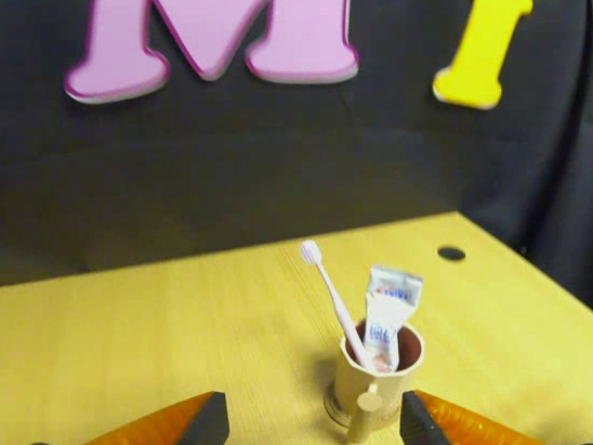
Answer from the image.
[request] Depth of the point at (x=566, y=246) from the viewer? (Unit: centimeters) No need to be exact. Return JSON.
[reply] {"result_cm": 64}
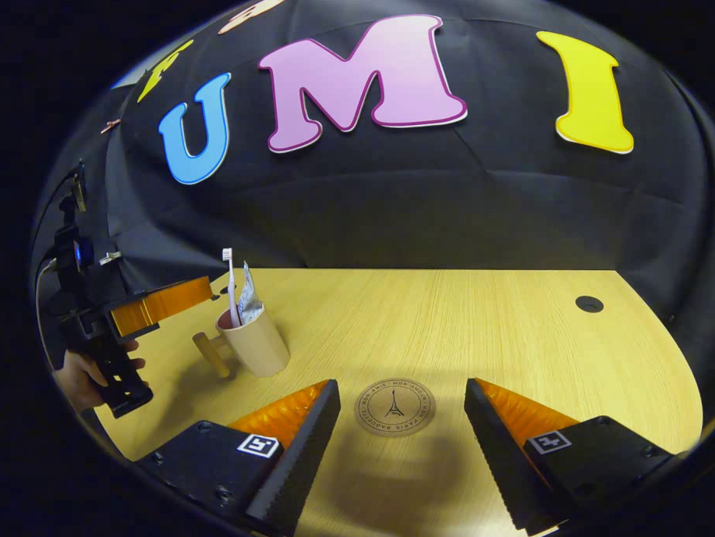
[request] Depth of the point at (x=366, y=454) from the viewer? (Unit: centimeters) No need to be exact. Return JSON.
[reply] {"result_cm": 18}
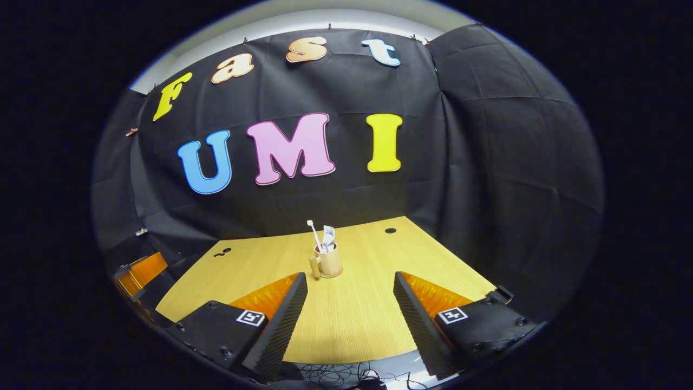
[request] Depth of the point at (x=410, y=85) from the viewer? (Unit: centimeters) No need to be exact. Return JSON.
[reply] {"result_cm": 64}
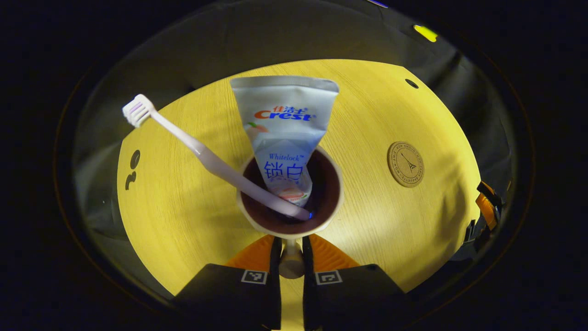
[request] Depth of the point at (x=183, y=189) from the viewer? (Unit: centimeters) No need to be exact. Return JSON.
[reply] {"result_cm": 19}
